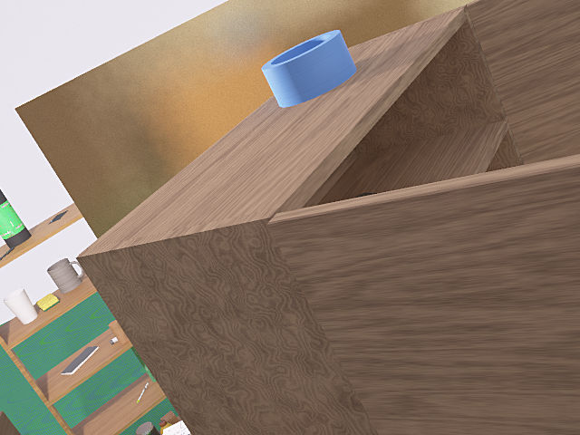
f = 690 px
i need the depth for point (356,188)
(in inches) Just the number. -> 35.8
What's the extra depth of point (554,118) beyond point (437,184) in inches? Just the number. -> 19.0
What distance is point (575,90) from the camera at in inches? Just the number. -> 34.0
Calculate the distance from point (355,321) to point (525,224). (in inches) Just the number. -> 6.0
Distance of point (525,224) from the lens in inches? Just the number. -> 14.8
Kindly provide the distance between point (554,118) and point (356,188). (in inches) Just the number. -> 10.7
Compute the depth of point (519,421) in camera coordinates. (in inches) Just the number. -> 18.0
